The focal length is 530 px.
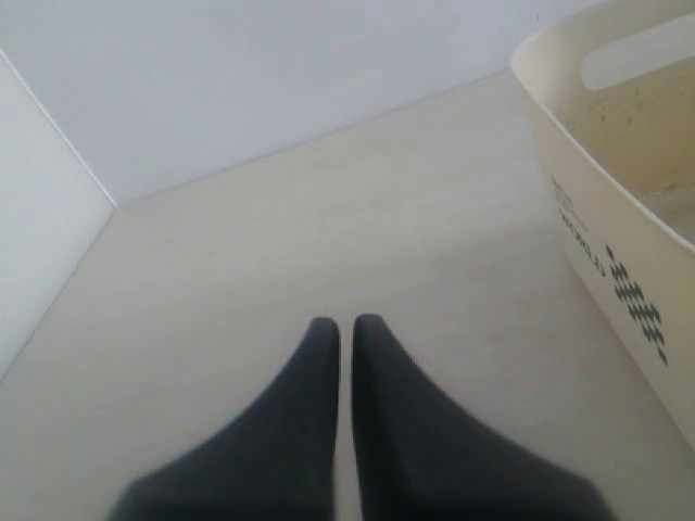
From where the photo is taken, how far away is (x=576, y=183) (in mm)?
246

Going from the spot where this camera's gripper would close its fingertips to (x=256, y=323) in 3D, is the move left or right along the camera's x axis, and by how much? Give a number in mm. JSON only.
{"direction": "left", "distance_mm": 75}

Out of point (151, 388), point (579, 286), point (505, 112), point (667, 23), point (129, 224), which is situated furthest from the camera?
point (129, 224)

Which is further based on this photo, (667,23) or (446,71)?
(446,71)

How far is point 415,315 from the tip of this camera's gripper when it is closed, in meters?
0.27

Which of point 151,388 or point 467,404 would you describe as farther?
point 151,388

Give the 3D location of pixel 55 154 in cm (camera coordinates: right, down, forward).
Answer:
(-35.5, -10.0, 66.1)

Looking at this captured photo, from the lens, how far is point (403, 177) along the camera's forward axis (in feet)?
1.77

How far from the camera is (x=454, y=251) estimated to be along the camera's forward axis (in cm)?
42.0

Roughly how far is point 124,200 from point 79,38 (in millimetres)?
216

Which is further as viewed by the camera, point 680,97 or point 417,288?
point 417,288

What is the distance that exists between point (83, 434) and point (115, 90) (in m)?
0.40

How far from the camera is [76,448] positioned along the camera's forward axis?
406 mm

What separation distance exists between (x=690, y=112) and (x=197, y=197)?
0.55 m

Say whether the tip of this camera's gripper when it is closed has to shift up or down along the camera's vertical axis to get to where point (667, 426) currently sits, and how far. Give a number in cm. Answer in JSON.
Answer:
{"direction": "down", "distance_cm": 5.9}

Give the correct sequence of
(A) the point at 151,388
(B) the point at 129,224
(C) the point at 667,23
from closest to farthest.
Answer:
(C) the point at 667,23 < (A) the point at 151,388 < (B) the point at 129,224

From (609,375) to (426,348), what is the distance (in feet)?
0.36

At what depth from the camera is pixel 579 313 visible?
1.084 ft

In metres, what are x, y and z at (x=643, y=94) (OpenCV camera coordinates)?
(0.179, -0.085, 0.325)

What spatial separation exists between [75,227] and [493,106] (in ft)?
1.71

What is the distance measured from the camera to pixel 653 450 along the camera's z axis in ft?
0.83

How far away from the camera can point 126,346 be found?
0.49 meters

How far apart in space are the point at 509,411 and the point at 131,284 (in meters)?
0.43

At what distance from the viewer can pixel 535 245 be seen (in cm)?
39.1

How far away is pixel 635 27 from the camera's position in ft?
0.97

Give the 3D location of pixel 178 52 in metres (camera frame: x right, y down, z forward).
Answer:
(-0.189, -0.208, 0.609)

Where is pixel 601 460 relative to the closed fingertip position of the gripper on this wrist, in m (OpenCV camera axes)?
(0.121, 0.076, 0.139)
